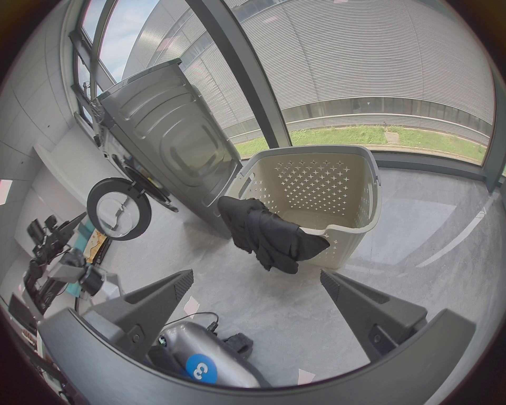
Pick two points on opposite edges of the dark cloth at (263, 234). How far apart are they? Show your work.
Real size ~ 27.5 cm
Opposite edges: (218, 208), (305, 259)
Size in the image = sqrt((305 - 218)**2 + (259 - 208)**2) = 101 px
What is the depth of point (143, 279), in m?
0.865
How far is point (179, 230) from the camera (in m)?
1.040
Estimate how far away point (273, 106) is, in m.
0.640
